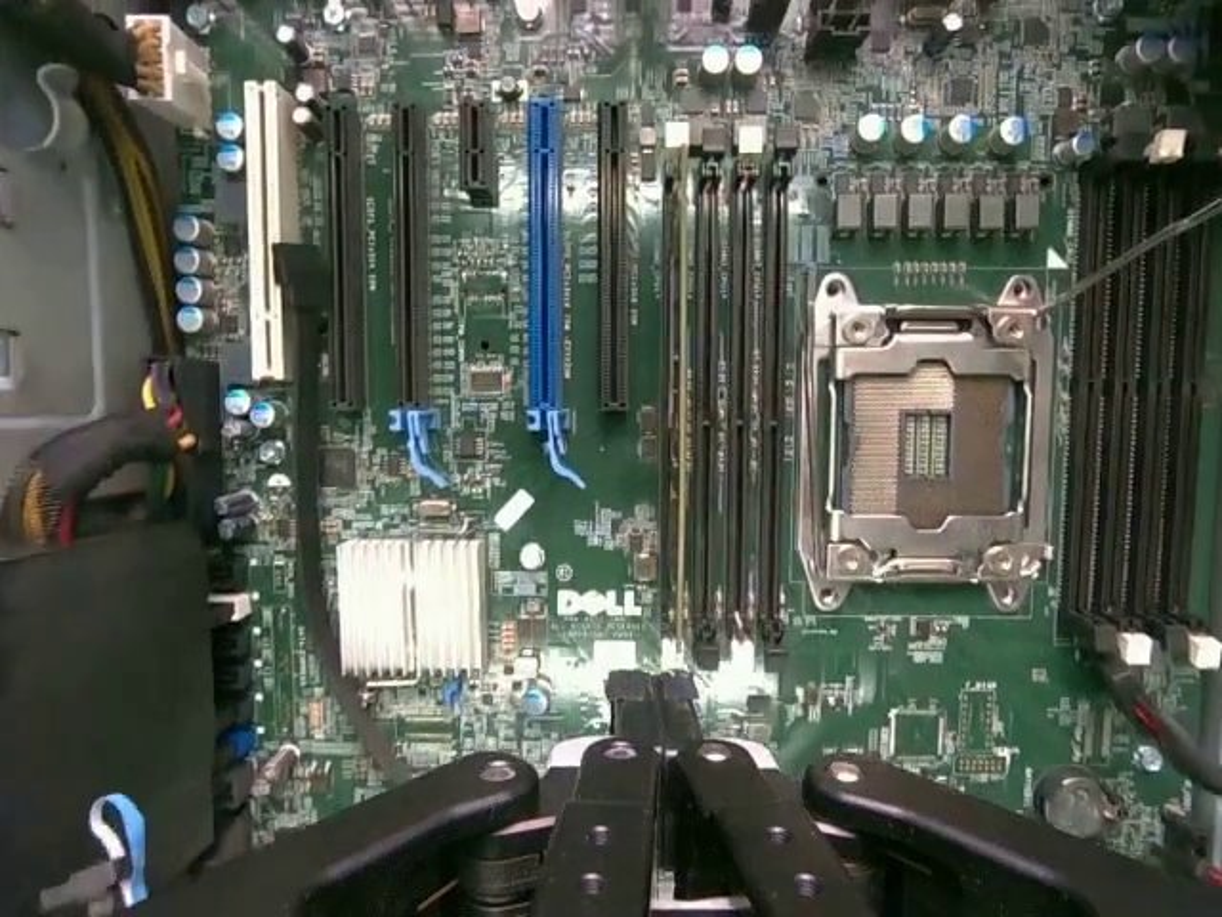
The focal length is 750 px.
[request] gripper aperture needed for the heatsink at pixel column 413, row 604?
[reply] approx. 4.5cm
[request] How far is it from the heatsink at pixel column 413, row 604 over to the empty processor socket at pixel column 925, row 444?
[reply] approx. 16.5cm
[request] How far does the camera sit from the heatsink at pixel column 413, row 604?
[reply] approx. 23.2cm
